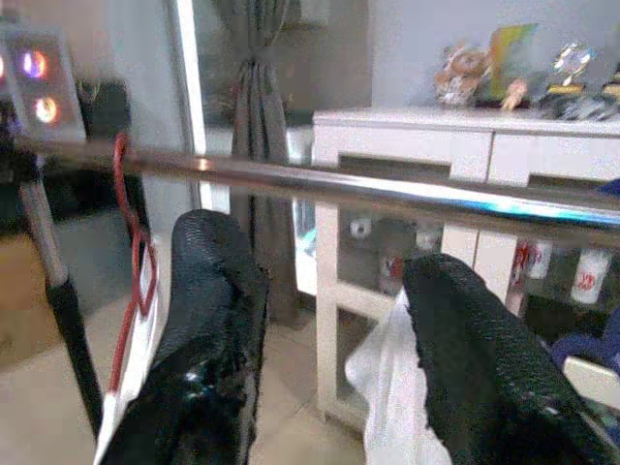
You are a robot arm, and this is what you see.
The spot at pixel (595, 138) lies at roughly 53.5 cm from the camera.
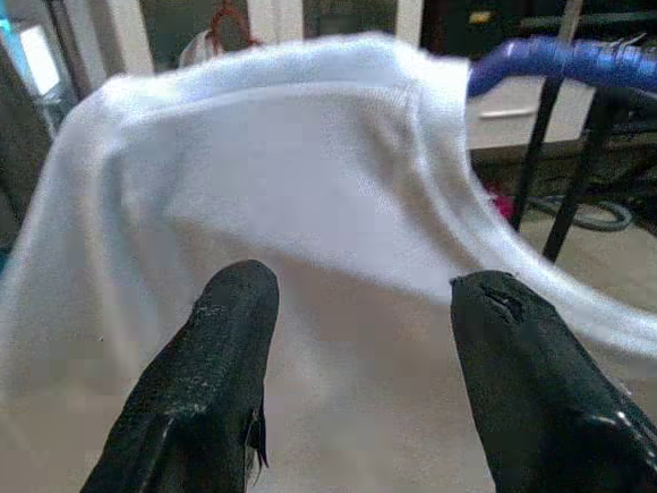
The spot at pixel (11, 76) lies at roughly 101.8 cm from the camera.
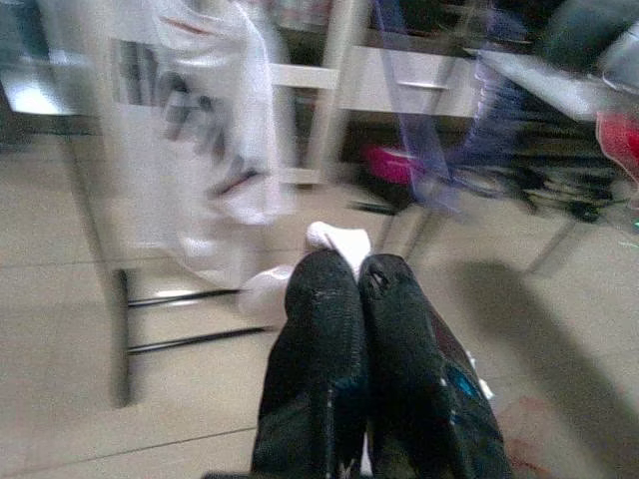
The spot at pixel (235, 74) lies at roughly 56.9 cm from the camera.
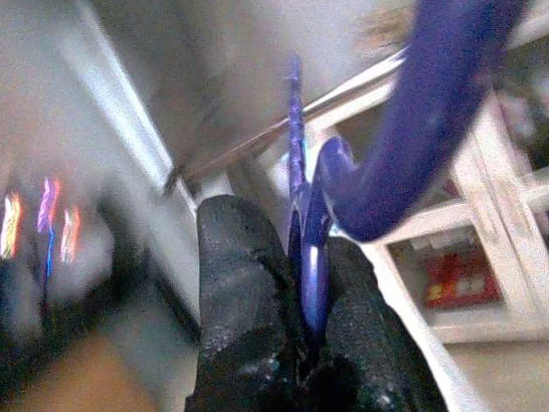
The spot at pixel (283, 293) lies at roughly 7.0 cm from the camera.
